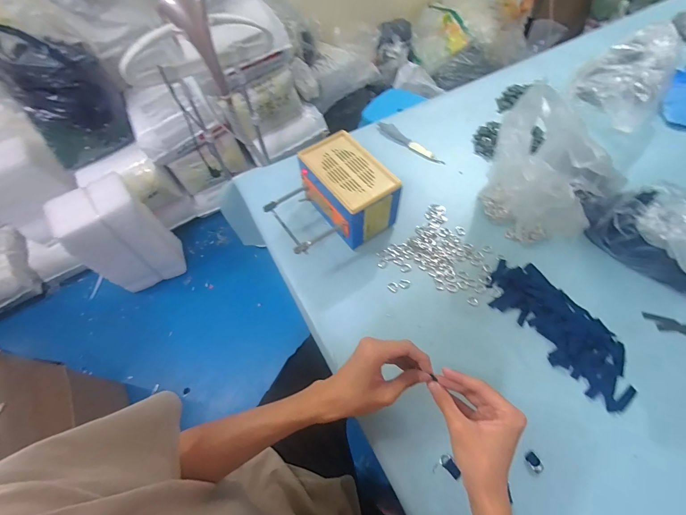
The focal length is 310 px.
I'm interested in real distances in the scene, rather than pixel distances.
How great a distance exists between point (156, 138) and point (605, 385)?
1.619 m

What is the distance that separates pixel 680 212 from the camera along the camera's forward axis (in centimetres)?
43.9

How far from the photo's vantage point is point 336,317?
0.544 meters

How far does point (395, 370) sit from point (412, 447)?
4.59 inches

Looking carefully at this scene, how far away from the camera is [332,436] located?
0.642 metres

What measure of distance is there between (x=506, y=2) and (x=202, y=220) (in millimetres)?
2068

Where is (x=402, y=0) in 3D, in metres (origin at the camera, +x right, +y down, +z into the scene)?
(0.349, -1.501, 1.803)

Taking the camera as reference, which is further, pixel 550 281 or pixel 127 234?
pixel 127 234

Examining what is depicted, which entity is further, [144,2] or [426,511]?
[144,2]

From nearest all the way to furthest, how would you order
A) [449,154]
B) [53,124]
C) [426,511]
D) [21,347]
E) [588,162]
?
[426,511] → [588,162] → [449,154] → [53,124] → [21,347]

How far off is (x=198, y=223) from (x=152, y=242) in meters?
0.396

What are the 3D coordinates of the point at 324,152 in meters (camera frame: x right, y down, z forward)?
(-0.036, -0.199, 0.586)

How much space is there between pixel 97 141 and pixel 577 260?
1.651m

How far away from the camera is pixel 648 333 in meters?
0.493

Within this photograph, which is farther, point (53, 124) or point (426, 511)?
point (53, 124)

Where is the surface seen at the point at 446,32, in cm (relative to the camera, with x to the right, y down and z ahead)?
(61.0, -132.4, 181.7)

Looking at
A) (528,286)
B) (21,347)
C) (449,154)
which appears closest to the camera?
(528,286)

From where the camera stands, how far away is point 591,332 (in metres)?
0.484

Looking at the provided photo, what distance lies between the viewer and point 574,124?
488mm

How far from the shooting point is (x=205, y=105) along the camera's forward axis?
1276mm

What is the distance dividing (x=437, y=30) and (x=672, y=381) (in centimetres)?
204.0

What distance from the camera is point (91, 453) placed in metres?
0.252

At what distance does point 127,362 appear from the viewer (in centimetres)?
130.0
